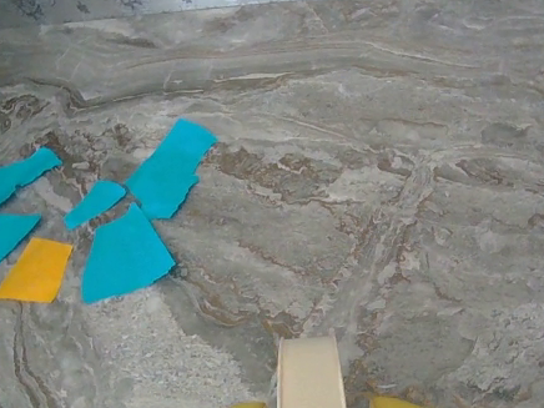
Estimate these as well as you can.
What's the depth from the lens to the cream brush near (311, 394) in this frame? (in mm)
155
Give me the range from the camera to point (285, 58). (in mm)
447
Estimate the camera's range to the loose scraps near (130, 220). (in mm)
373
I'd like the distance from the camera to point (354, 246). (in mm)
317
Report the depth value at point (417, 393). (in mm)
254
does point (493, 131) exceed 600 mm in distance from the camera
No.
